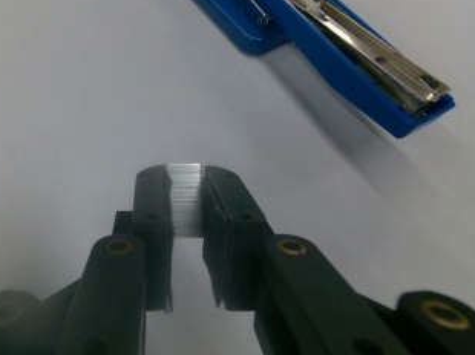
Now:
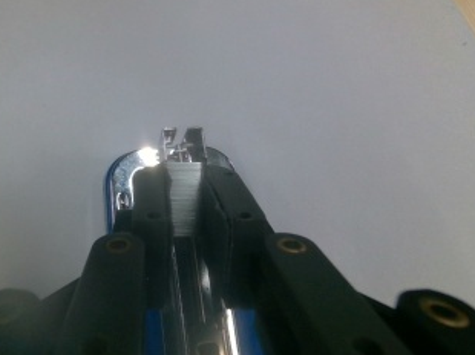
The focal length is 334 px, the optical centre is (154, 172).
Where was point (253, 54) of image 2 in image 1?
out of view
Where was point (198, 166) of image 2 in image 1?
moved
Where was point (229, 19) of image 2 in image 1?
out of view
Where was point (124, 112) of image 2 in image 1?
out of view
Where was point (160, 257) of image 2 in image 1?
on the gripper
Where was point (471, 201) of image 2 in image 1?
out of view
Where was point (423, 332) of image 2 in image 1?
on the gripper
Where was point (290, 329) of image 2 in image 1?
on the gripper
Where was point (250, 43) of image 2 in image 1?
out of view
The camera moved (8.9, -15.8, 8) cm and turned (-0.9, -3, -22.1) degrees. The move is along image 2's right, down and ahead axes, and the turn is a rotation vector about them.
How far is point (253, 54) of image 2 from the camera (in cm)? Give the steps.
In image 1: out of view, so can't triangulate
Estimated depth ≈ 18.3 cm
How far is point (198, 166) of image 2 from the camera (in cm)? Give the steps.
In image 1: it moved, so can't triangulate
Estimated depth ≈ 9.3 cm
